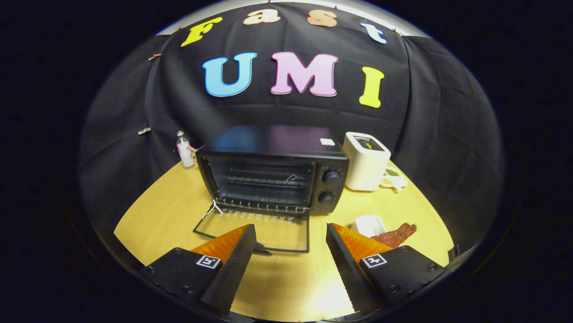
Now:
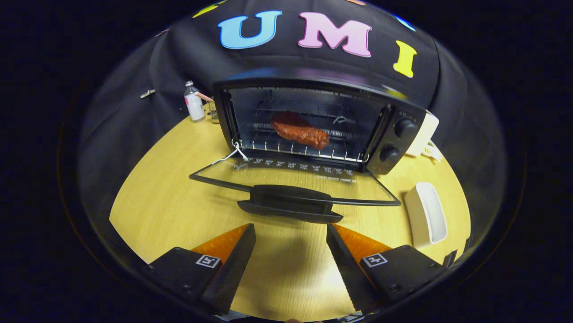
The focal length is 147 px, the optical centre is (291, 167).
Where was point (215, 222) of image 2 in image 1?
hidden
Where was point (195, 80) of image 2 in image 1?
[185, 126]
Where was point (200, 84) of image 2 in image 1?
[190, 131]
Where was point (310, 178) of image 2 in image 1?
[267, 223]
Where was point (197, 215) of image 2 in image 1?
[189, 242]
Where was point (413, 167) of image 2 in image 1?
[368, 201]
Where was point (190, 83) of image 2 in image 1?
[181, 133]
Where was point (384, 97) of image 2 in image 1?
[309, 158]
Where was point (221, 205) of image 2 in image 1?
[205, 236]
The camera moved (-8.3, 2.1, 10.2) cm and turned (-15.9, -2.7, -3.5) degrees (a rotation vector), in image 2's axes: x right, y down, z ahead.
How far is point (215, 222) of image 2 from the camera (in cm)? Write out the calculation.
Same point in image 1: hidden, so can't triangulate
Depth: about 20.9 cm
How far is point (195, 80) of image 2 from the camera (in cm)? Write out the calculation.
Same point in image 1: (185, 126)
Lens distortion: too large to triangulate
Depth: about 54.9 cm
